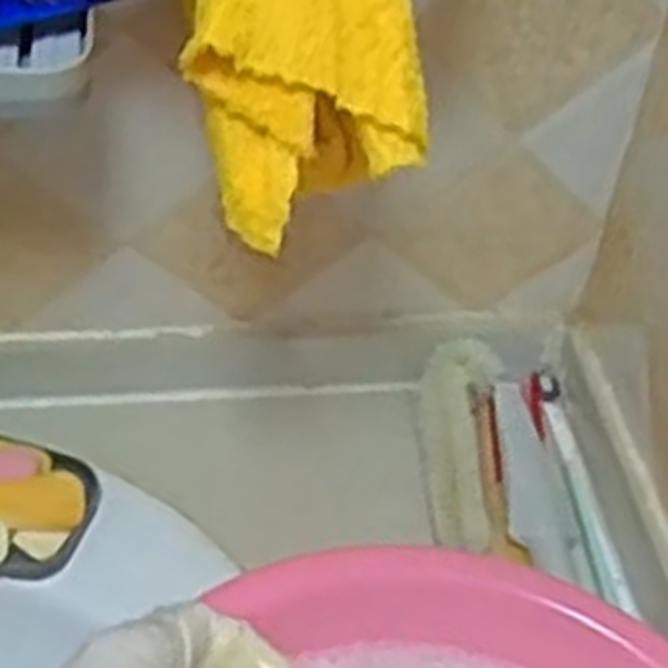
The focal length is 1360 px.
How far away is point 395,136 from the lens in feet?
1.769

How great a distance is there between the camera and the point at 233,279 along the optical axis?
83.8 cm

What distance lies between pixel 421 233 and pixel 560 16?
6.49 inches

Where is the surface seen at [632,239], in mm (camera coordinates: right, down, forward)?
(173, -56, 800)

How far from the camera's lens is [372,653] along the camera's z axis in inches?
27.31

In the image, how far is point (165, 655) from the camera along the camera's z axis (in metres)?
0.408

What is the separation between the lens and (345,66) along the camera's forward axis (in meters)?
0.538

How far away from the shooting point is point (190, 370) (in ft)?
2.909

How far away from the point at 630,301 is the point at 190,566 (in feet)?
0.984

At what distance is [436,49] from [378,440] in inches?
10.67

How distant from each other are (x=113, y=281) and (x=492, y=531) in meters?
0.271

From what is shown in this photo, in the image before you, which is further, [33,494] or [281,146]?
[33,494]

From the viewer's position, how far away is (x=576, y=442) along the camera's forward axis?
887 millimetres

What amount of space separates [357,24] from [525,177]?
11.95 inches

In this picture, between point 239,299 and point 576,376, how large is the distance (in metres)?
0.223

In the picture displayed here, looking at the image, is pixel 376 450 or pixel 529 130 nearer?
pixel 529 130

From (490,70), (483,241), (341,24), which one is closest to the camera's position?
(341,24)

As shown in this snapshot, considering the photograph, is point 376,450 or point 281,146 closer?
point 281,146

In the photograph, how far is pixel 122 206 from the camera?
781 millimetres

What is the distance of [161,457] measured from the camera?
862mm

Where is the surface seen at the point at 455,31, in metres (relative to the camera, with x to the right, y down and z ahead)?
(0.065, -0.161, 0.723)

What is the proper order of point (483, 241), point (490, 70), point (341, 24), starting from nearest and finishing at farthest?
point (341, 24), point (490, 70), point (483, 241)

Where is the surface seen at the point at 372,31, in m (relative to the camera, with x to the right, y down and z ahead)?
(0.015, -0.119, 0.533)
